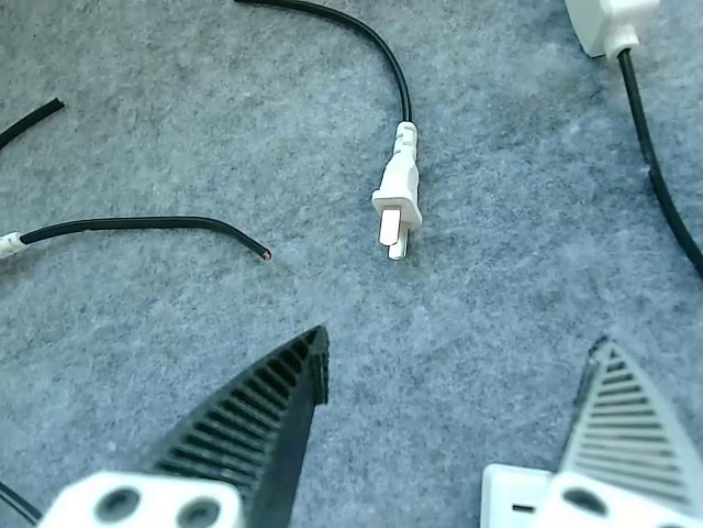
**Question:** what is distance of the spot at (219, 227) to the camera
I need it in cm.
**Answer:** 20.4 cm

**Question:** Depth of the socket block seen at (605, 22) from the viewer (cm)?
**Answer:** 16.9 cm

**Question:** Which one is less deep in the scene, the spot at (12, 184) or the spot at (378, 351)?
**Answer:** The spot at (378, 351)

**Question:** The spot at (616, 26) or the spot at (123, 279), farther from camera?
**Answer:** The spot at (123, 279)

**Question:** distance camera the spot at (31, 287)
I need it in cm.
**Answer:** 22.3 cm

